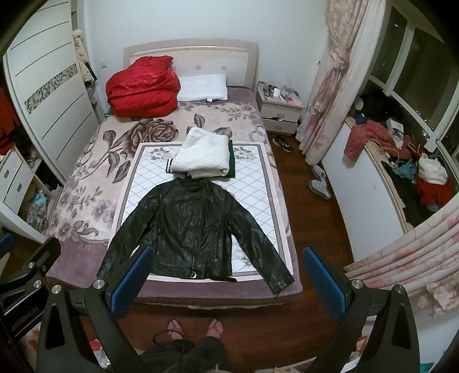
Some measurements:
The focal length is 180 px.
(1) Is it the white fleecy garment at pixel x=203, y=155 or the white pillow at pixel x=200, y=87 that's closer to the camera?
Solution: The white fleecy garment.
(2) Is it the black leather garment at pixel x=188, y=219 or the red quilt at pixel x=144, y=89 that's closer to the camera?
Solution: The black leather garment.
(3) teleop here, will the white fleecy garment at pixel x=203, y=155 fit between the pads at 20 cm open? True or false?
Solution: False.
